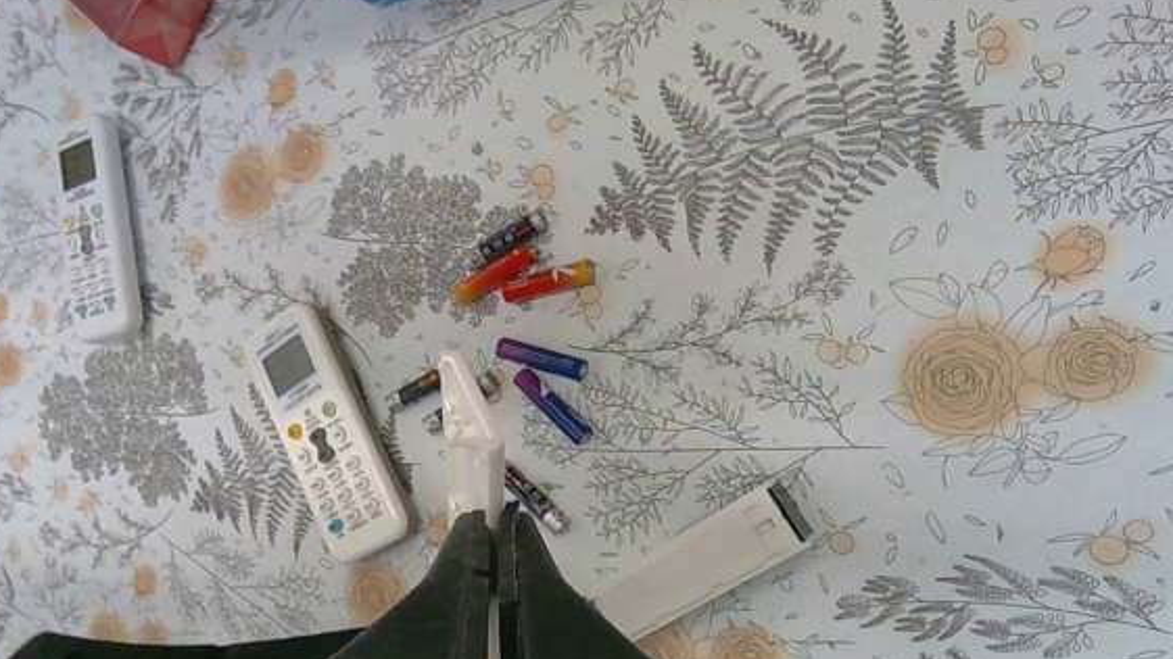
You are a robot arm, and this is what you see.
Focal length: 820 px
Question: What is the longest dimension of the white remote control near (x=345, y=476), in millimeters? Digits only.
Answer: 128

